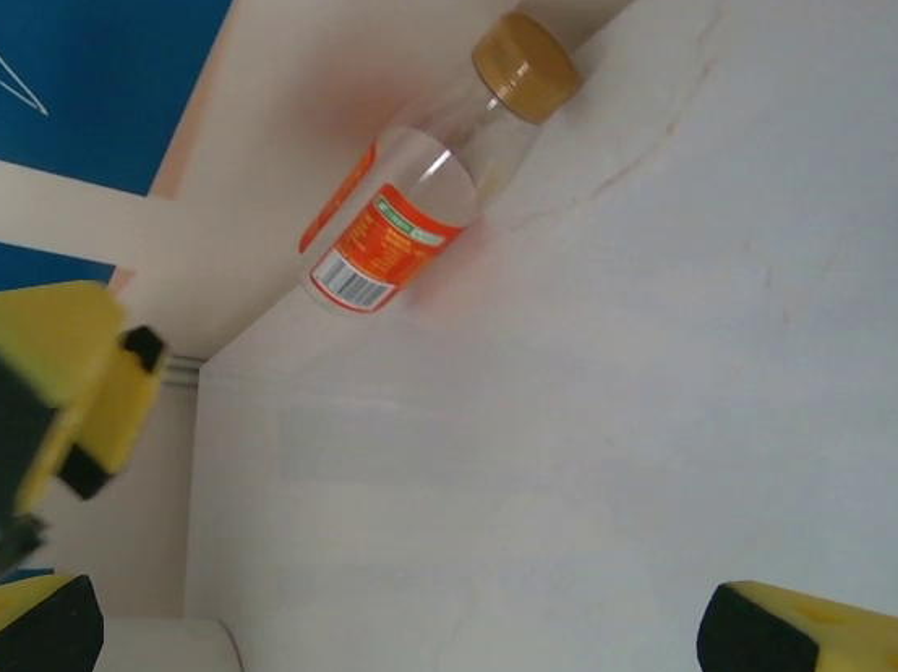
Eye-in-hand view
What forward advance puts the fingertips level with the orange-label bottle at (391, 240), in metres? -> 0.217 metres.
